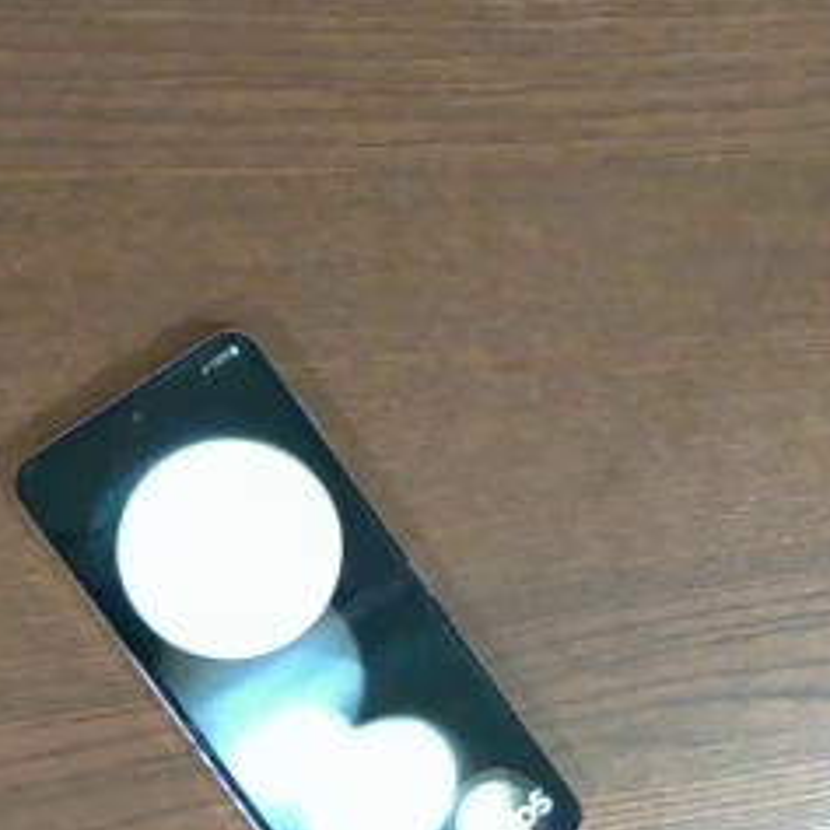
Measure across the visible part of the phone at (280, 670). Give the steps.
True size ≈ 7.0 cm
Edges: (189, 735), (415, 576)
Size in the image = √((415 − 189)² + (735 − 576)²) = 276 px
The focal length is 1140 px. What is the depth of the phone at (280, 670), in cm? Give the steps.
Depth = focal length × true size / size in the image = 1140 × 7.0 / 276 = 28.9 cm
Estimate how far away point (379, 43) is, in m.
0.316
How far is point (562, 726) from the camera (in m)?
0.313
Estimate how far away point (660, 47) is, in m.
0.334
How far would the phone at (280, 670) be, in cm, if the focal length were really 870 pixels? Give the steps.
Depth = focal length × true size / size in the image = 870 × 7.0 / 276 = 22.1 cm
